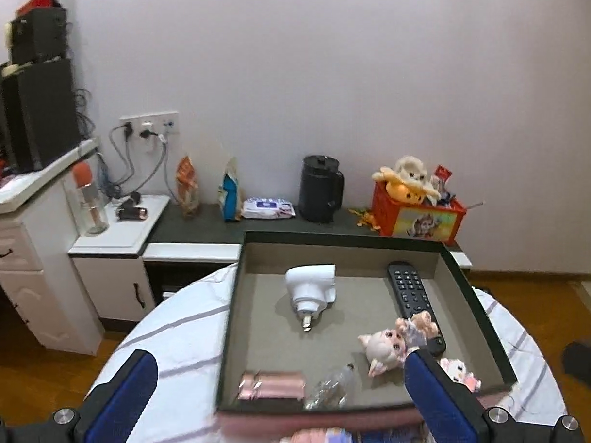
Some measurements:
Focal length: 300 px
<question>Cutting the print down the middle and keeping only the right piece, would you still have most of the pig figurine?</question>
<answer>yes</answer>
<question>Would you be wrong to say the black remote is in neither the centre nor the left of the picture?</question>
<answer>no</answer>
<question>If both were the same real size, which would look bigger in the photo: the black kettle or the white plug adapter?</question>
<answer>the white plug adapter</answer>
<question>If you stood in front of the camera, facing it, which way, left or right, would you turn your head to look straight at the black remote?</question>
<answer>left</answer>
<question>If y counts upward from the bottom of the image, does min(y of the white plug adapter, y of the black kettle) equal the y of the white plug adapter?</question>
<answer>yes</answer>
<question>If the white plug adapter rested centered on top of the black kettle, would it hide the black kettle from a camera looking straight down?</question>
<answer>no</answer>
